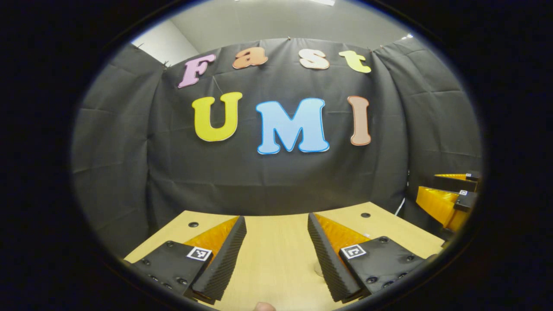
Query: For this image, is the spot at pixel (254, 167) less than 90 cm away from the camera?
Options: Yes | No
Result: Yes
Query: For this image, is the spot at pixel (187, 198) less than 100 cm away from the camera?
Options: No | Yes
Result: Yes
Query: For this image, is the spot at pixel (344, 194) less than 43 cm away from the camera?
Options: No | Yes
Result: No
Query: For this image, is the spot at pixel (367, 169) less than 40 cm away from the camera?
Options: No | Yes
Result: No
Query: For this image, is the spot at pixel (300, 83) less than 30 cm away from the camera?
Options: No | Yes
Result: No
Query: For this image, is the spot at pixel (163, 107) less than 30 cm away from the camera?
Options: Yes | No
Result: No
